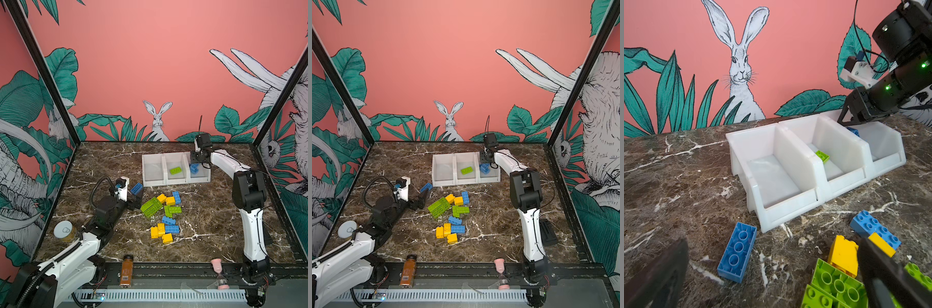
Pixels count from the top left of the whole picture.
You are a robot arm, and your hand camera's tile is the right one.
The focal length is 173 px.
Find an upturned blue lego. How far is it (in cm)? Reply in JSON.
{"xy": [737, 252], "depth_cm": 23.1}
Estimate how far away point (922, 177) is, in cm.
40.0
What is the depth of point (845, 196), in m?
0.346
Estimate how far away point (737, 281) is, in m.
0.219
